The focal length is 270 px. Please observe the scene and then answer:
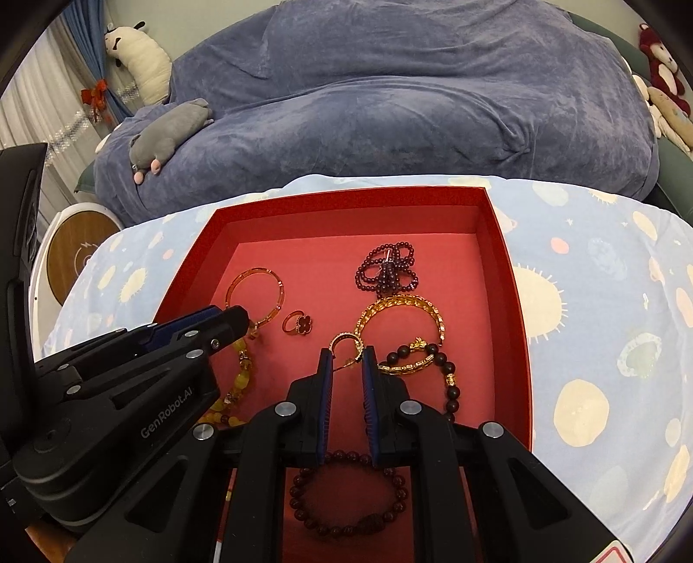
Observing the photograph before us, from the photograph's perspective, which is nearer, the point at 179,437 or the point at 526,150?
the point at 179,437

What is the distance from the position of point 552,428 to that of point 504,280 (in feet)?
0.324

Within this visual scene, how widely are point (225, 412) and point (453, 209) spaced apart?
0.750 feet

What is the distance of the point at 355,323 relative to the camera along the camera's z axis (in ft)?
0.610

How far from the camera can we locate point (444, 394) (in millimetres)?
143

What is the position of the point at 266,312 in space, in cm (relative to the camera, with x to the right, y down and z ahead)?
(-6.5, 1.6, 20.8)

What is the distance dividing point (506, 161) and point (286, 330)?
0.695 meters

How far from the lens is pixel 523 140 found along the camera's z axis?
0.492 meters

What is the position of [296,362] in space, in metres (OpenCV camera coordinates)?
(-0.035, 0.049, 0.178)

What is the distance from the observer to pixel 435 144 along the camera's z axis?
1.874 ft

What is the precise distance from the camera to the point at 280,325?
0.649ft

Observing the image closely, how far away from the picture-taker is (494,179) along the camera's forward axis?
0.808 feet

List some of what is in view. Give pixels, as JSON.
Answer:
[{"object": "small hoop ring", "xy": [347, 342]}]

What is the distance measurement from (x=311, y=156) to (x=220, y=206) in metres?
0.400

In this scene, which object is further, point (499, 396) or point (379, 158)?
point (379, 158)

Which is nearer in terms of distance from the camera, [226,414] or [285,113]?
[226,414]

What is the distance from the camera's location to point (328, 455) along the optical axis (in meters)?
0.134

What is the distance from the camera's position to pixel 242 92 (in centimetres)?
91.4
